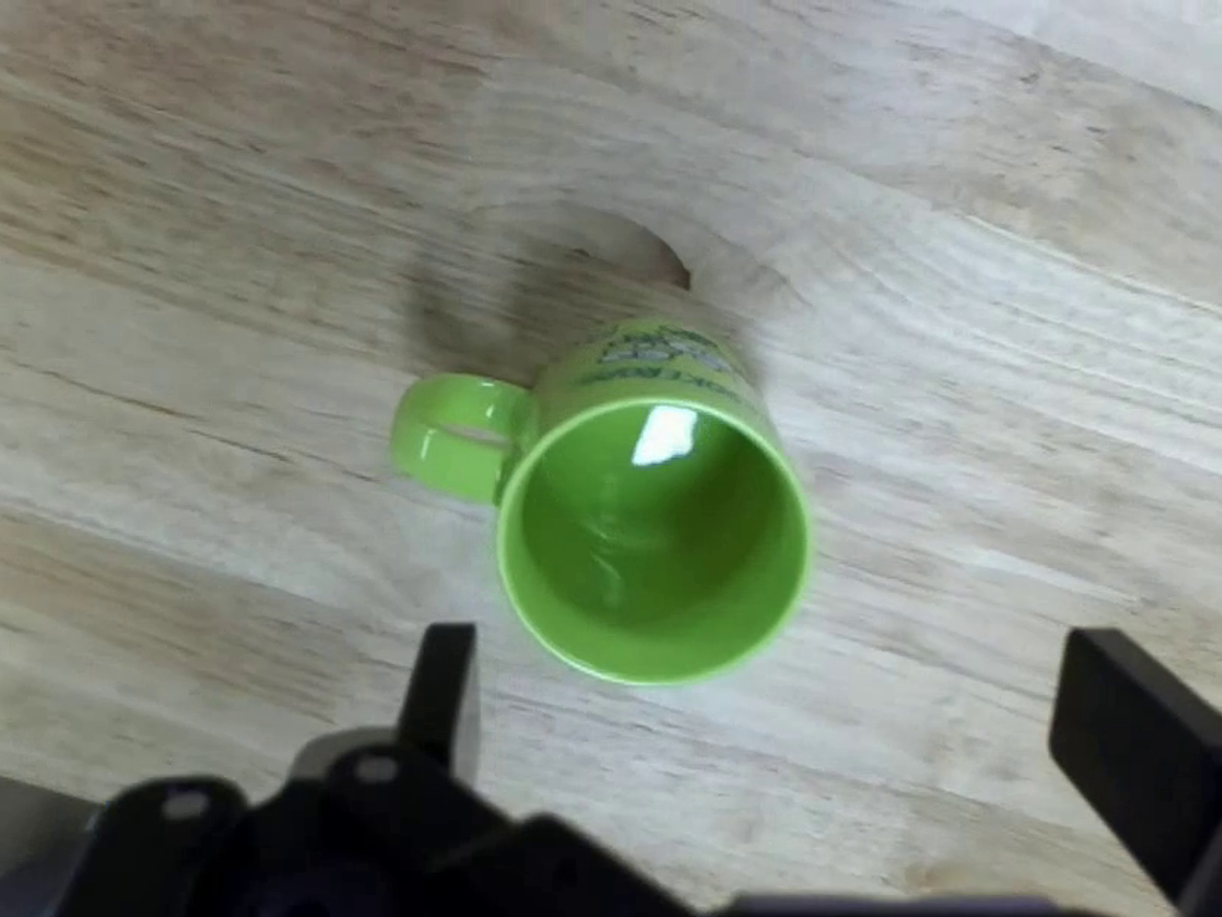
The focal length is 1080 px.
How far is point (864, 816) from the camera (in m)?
0.438
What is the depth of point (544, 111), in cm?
33.4
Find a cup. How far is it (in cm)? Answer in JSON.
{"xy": [627, 465], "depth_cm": 37.4}
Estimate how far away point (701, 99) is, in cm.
33.1
